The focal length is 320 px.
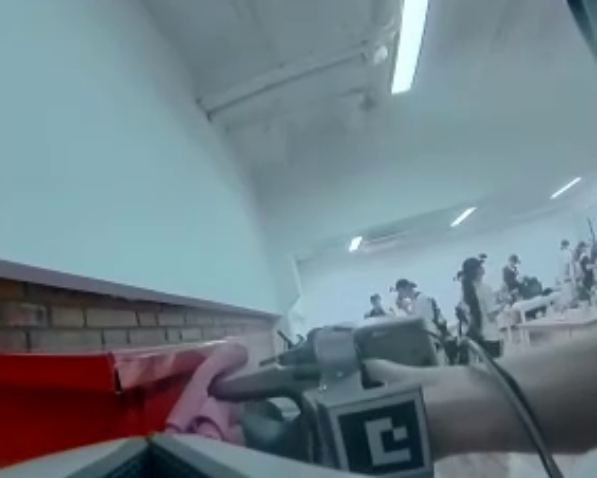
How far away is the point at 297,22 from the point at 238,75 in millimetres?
522

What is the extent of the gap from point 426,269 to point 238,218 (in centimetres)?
313.5

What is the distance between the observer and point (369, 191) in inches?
133.40

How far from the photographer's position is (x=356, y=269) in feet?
13.89

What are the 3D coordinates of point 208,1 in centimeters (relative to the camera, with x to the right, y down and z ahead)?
(-37.1, -134.2, 157.9)

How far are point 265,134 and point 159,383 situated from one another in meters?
2.94

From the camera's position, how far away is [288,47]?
6.949 feet

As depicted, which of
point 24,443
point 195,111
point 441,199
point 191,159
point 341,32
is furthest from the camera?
point 441,199

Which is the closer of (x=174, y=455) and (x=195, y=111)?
(x=174, y=455)

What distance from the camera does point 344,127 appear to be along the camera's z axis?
3.33 meters

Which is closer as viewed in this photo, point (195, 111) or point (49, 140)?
point (49, 140)

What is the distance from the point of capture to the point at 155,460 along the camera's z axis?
0.08 m

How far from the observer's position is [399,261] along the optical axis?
440.8cm

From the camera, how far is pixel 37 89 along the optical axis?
0.45 m

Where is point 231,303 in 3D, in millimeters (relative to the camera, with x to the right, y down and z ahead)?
(-300, 304, 1490)

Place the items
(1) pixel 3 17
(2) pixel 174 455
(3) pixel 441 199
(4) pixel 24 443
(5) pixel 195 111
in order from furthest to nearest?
(3) pixel 441 199 > (5) pixel 195 111 > (1) pixel 3 17 > (4) pixel 24 443 > (2) pixel 174 455

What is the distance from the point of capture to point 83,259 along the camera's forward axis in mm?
484

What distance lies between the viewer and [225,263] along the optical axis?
1.54 m

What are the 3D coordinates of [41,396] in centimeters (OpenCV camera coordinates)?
(-16.6, 11.1, 15.2)

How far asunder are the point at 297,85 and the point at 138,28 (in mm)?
1101

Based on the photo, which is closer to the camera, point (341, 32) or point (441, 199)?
point (341, 32)

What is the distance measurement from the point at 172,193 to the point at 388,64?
207.4cm

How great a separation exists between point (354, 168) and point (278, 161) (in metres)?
0.75
